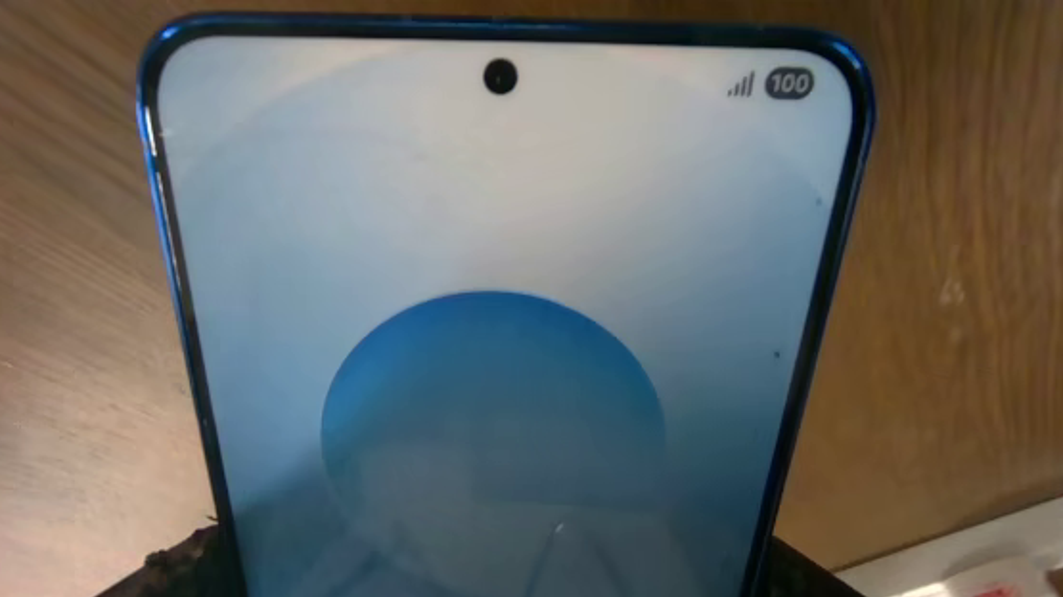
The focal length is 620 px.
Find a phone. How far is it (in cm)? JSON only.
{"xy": [506, 213], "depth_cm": 6.7}
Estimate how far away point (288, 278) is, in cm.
7.0
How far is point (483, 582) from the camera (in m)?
0.086
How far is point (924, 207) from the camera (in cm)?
18.1
